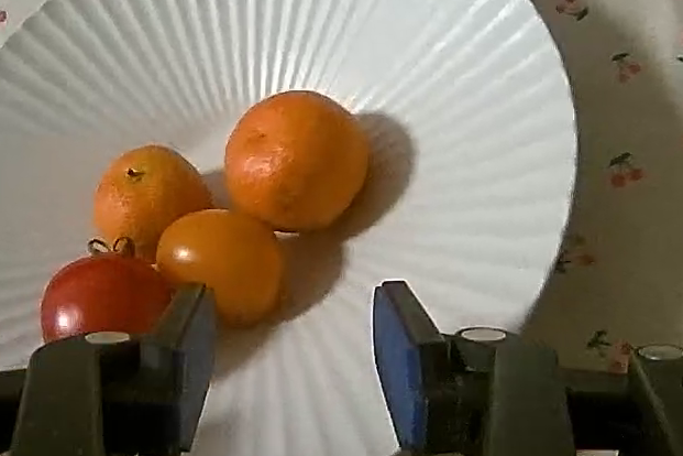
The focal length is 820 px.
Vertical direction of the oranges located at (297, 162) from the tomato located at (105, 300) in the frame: up
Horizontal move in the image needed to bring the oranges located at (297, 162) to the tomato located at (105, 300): left.
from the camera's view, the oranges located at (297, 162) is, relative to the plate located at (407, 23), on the left.
